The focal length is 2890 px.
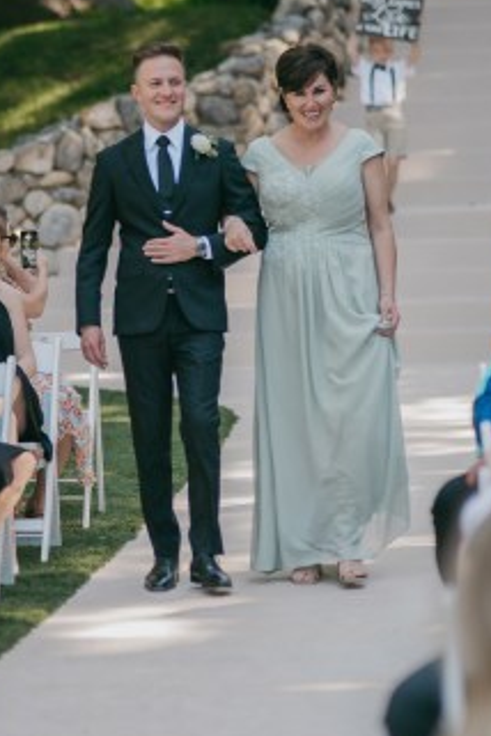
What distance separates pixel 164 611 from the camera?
10.2 m

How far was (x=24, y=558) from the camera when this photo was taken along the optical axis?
38.6 feet

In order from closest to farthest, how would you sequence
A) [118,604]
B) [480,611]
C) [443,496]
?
[480,611] → [443,496] → [118,604]

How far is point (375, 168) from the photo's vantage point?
10601mm

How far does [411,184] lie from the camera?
2436 centimetres

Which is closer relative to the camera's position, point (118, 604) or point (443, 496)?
point (443, 496)

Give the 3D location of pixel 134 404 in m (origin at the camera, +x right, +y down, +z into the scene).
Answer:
(-0.41, 0.14, 10.62)

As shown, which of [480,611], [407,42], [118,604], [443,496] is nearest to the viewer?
[480,611]

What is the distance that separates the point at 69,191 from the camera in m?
23.9

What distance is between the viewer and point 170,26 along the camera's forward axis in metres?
27.7

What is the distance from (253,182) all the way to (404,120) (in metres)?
14.8

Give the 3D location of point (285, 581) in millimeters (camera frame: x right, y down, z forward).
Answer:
(151, 803, 10860)

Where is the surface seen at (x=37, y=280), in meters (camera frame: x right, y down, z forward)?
(-0.90, -0.38, 12.49)

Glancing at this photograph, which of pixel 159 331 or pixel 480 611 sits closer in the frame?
pixel 480 611

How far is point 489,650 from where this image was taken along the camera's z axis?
3.14 m

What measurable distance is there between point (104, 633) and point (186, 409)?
41.2 inches

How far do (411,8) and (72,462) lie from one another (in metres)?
8.01

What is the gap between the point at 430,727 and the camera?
576 centimetres

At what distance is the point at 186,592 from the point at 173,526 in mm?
250

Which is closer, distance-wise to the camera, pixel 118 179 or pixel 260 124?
pixel 118 179

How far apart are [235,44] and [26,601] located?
1545 cm

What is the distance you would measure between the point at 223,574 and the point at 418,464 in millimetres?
3665

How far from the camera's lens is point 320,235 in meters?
10.7
